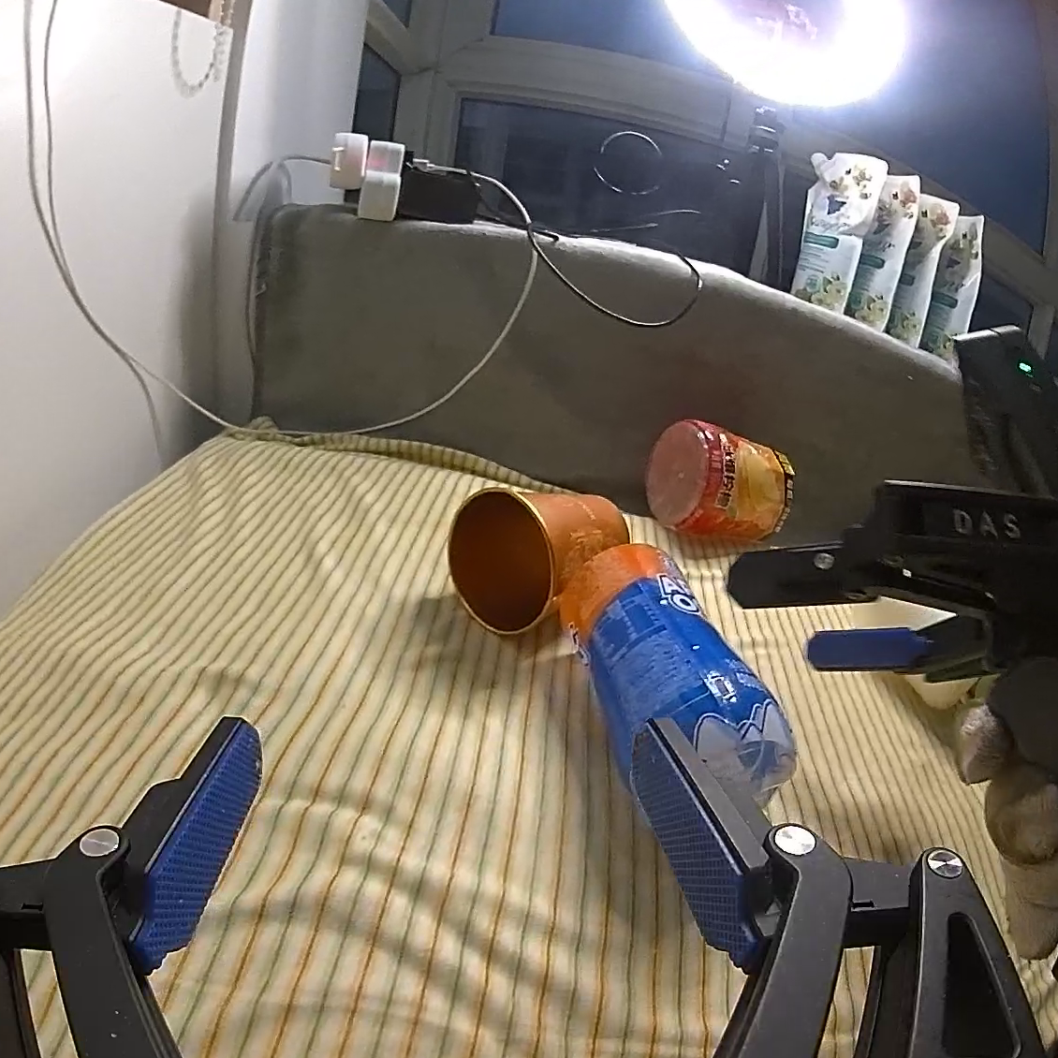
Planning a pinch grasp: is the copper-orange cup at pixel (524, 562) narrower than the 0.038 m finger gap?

No

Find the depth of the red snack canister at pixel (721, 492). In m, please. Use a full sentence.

Measured from the camera, the red snack canister at pixel (721, 492) is 0.367 m away.

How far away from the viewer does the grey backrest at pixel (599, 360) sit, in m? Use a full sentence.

The estimated depth of the grey backrest at pixel (599, 360) from the camera is 0.424 m.

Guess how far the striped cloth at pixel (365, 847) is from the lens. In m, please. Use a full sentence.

From the viewpoint of this photo, the striped cloth at pixel (365, 847) is 0.181 m away.

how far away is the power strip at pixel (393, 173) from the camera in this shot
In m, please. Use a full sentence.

The depth of the power strip at pixel (393, 173) is 0.392 m.

